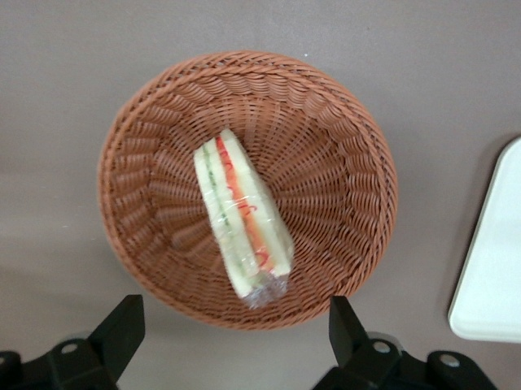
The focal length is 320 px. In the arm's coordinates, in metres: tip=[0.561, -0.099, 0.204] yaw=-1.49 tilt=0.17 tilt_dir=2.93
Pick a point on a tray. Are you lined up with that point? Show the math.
Tray: pixel (492, 268)
Spot straight below the gripper: (253, 222)
Offset right in the image ≈ 0.283 m
Offset up in the image ≈ -0.101 m
Image right, in the arm's axes = (cos(yaw), sin(yaw)) = (cos(-1.49), sin(-1.49)) = (0.081, -0.997)
Image up, in the arm's axes = (-sin(yaw), cos(yaw)) = (0.997, 0.081)
Move = offset right · image right + offset up · image up = 0.283 · (0.081, -0.997) + (-0.101) · (0.997, 0.081) = (-0.078, -0.290) m
New position = tip + move = (0.561, -0.099) + (-0.078, -0.290) = (0.483, -0.389) m
Distance to move = √((-0.078)² + (-0.290)²) = 0.300 m
Lined up (within 0.02 m)? 0.300 ≥ 0.02, so no
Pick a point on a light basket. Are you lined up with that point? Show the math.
Light basket: pixel (326, 179)
Spot straight below the gripper: (253, 222)
Offset right in the image ≈ 0.071 m
Offset up in the image ≈ 0.014 m
Image right, in the arm's axes = (cos(yaw), sin(yaw)) = (cos(-1.49), sin(-1.49)) = (0.081, -0.997)
Image up, in the arm's axes = (-sin(yaw), cos(yaw)) = (0.997, 0.081)
Move = offset right · image right + offset up · image up = 0.071 · (0.081, -0.997) + 0.014 · (0.997, 0.081) = (0.020, -0.070) m
New position = tip + move = (0.561, -0.099) + (0.020, -0.070) = (0.581, -0.169) m
Distance to move = √(0.020² + (-0.070)²) = 0.073 m
Lined up (within 0.02 m)? 0.073 ≥ 0.02, so no
